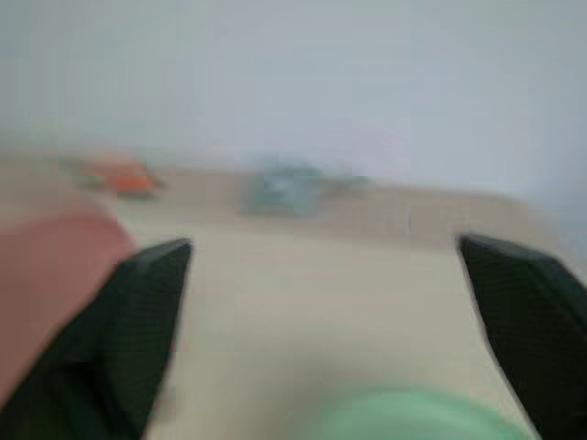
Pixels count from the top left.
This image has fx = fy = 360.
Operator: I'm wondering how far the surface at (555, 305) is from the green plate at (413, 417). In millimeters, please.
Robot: 227 mm
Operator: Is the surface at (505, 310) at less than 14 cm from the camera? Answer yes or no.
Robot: Yes
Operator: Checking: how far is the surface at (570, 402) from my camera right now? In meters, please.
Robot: 0.062 m
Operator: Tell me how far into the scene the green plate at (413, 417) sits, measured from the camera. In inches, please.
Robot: 9.8 in
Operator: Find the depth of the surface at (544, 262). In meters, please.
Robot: 0.072 m
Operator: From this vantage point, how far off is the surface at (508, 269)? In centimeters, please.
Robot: 7.7 cm
